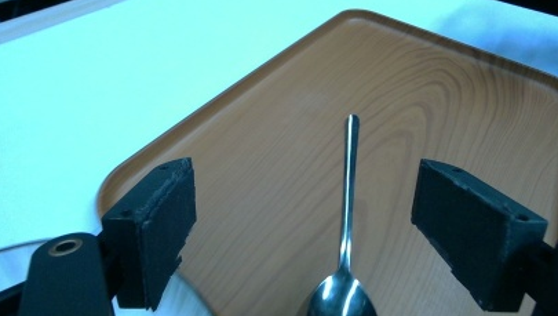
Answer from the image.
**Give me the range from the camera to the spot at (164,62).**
approx. 11.8 in

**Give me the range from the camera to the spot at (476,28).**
approx. 15.7 in

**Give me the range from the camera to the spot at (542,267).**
approx. 2.4 in

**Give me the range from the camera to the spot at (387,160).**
approx. 9.1 in

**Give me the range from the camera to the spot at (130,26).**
approx. 13.4 in

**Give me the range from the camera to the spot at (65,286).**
approx. 2.0 in

